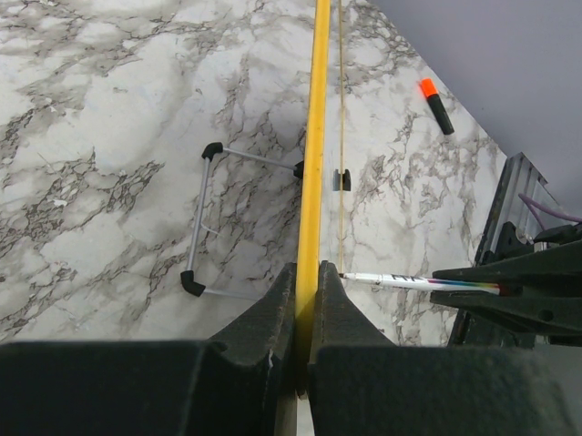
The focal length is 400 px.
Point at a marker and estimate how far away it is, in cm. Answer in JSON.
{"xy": [428, 86], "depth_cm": 69.4}
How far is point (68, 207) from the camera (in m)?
0.308
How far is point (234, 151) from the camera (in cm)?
41.3
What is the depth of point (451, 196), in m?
0.620
